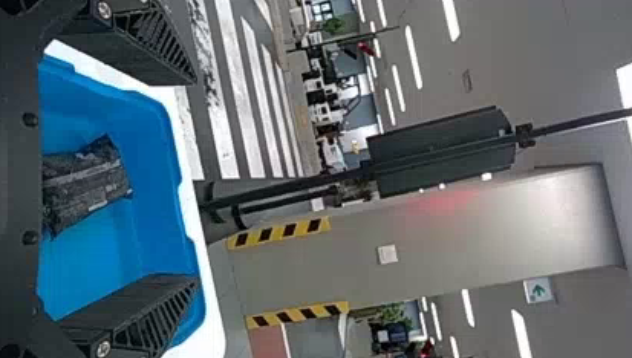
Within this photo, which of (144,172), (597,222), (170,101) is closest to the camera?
(144,172)

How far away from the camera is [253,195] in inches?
68.77

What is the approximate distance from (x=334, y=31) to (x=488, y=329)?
27.565ft

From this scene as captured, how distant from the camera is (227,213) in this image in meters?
2.66

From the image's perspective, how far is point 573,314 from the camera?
9.631 ft

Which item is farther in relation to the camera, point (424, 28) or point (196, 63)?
point (424, 28)

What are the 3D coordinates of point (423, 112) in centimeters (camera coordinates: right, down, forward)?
(226.9, -141.5, 701.7)

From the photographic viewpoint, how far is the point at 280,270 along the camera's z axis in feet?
8.23

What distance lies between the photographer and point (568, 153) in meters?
2.56

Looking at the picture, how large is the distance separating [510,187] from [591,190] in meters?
0.52

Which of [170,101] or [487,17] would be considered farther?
[487,17]

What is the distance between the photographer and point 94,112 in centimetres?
41.4

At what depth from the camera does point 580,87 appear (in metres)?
2.29

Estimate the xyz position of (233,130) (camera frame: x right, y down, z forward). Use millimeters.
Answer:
(-800, -467, 3219)

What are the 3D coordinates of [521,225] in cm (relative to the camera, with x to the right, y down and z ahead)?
(143.2, 32.7, 229.6)

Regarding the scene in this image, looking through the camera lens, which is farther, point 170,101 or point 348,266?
point 348,266

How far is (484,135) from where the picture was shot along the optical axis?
1.65 m

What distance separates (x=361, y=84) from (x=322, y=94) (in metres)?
1.23

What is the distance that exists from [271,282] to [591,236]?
7.437ft

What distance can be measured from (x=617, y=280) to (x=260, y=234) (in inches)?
101.34

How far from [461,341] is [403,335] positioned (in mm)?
1470

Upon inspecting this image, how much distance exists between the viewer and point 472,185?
248.6cm

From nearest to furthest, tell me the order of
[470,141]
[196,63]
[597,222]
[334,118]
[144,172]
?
[144,172] → [470,141] → [597,222] → [196,63] → [334,118]
